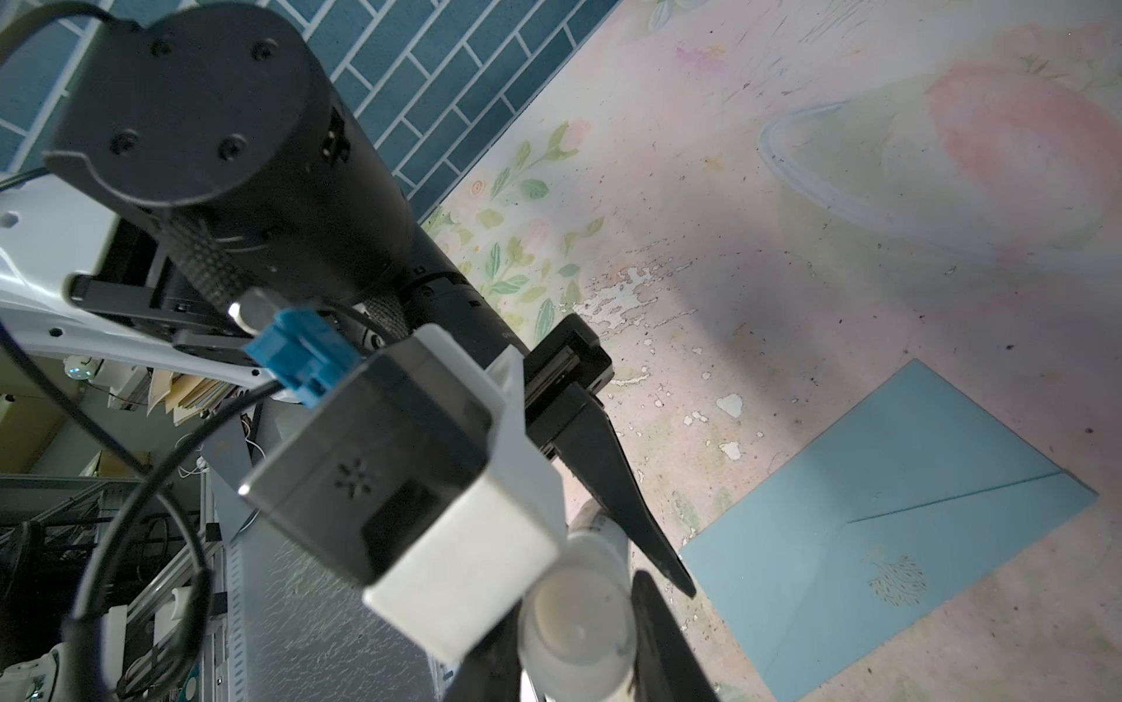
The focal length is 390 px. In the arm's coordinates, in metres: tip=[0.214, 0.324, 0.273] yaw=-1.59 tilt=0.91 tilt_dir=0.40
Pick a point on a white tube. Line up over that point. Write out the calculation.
White tube: pixel (573, 632)
Spot straight below the gripper: (566, 594)
Error right in the image: about 0.009 m
Error up in the image: about -0.004 m
Image right, in the arm's axes = (cos(yaw), sin(yaw)) = (cos(-1.59), sin(-1.59)) = (-0.019, -1.000)
Image up, in the arm's axes = (-sin(yaw), cos(yaw)) = (1.000, -0.019)
Move = error right * image right + error up * image up = 0.009 * (-0.019, -1.000) + (-0.004) * (1.000, -0.019) = (-0.004, -0.009) m
Goal = tip + move = (0.214, 0.324) + (-0.004, -0.009) = (0.210, 0.315) m
Distance to move = sqrt((-0.004)^2 + (-0.009)^2) = 0.010 m
Lined up already (within 0.02 m)? 0.010 < 0.02, so yes
